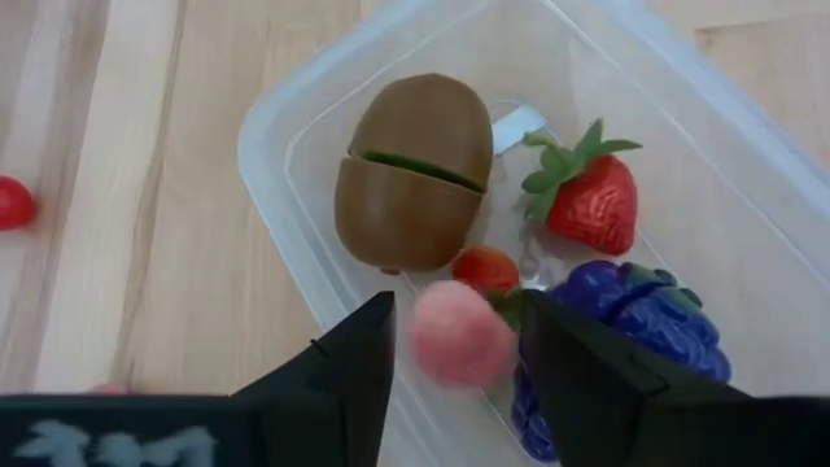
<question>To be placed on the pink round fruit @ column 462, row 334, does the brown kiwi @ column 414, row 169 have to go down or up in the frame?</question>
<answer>Down</answer>
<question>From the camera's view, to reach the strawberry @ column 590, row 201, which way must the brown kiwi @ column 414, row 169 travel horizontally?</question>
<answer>Right</answer>
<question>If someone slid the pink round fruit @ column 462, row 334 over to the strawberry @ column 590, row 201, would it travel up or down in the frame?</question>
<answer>Up</answer>
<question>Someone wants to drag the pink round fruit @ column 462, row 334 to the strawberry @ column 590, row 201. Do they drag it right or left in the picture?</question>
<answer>Right</answer>
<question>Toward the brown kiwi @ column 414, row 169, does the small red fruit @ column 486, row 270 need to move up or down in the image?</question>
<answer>Up</answer>
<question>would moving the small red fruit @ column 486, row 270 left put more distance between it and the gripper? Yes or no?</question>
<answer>No</answer>
